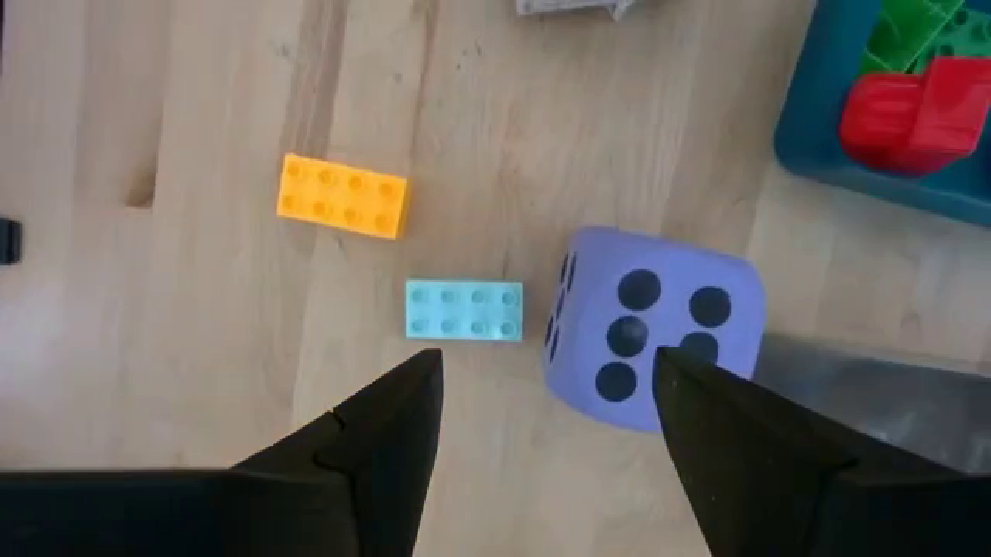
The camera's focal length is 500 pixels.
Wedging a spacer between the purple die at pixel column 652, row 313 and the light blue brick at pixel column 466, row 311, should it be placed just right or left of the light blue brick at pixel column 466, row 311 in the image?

Right

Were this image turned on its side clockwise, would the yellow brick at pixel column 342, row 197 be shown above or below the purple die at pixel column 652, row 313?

Above

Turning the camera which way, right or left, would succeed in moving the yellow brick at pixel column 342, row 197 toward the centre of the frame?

Left

